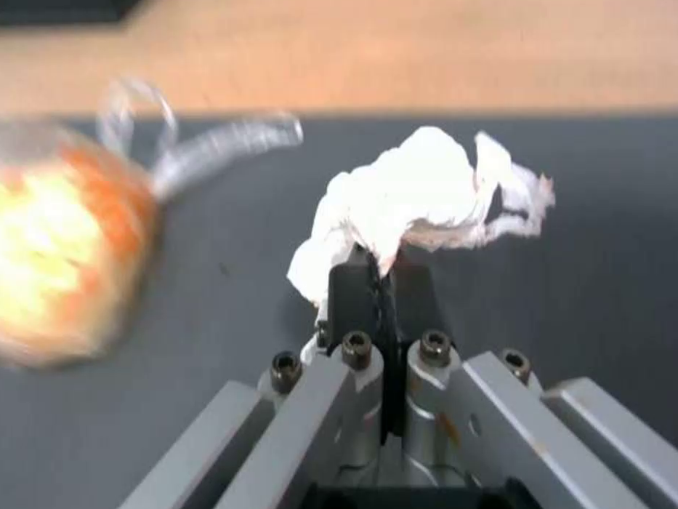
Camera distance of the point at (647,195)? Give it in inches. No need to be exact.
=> 7 in.
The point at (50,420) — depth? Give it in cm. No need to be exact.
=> 14 cm.
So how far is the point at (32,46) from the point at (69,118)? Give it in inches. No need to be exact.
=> 5 in.
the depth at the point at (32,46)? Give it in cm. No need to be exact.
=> 31 cm.
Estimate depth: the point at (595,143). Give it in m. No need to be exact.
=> 0.19 m.
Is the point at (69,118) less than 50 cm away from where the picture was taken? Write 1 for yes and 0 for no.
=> 1
